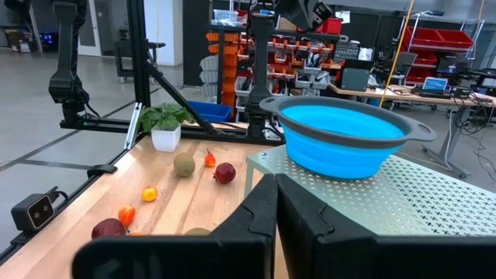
### If the photo were rotated 180 degrees, which side of the toy fruit at (x=225, y=174) would the tiny orange-red fruit at (x=126, y=211) be on, right or left?
right

### After a horizontal flip of the image, would the toy fruit at (x=225, y=174) sit on the left side of the tiny orange-red fruit at (x=126, y=211)?
yes

### After turning the picture upside down, would the tiny orange-red fruit at (x=126, y=211) end up nearer the bottom edge than the brown-green fruit at (x=183, y=160)?
no

